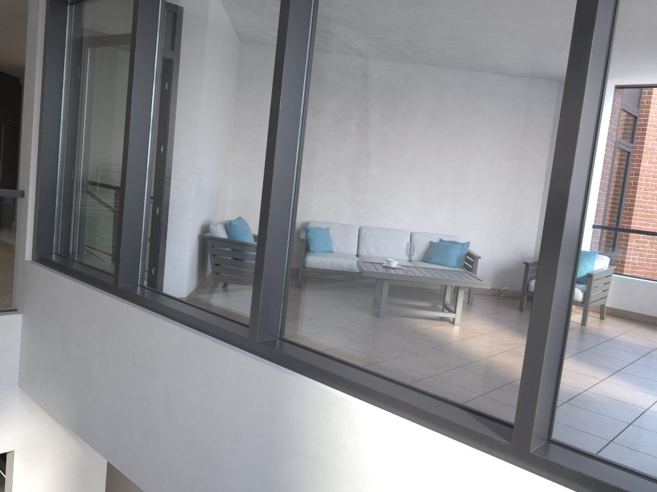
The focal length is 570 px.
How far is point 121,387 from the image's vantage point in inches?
126

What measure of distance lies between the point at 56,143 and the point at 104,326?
1590 mm

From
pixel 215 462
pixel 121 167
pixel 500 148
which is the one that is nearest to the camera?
pixel 500 148

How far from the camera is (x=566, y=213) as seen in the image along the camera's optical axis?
5.24ft

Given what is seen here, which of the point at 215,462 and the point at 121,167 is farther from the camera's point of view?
the point at 121,167

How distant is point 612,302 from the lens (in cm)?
163

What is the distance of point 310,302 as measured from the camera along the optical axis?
8.01 ft

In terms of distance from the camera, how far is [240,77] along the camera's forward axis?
2.75 metres

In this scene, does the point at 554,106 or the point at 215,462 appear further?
the point at 215,462

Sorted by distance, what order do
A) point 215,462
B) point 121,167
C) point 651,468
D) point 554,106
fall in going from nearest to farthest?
1. point 651,468
2. point 554,106
3. point 215,462
4. point 121,167

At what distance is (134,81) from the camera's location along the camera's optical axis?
3.19 metres

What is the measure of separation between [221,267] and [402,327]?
1111 mm

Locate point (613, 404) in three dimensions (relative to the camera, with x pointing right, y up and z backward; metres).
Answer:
(0.82, -0.46, -1.63)

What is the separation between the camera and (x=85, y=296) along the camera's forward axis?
11.4 ft

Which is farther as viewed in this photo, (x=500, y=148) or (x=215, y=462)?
(x=215, y=462)

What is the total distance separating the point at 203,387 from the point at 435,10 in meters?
1.90

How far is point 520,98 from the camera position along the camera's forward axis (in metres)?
1.82

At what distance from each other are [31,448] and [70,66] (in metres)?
2.88

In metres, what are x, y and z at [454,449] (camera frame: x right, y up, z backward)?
(0.40, -0.64, -1.79)

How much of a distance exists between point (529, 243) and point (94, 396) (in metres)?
2.76

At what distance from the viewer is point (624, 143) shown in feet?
5.29

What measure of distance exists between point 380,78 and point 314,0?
1.75 feet

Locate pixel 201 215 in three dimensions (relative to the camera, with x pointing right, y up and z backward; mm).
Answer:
(-665, 159, -2971)
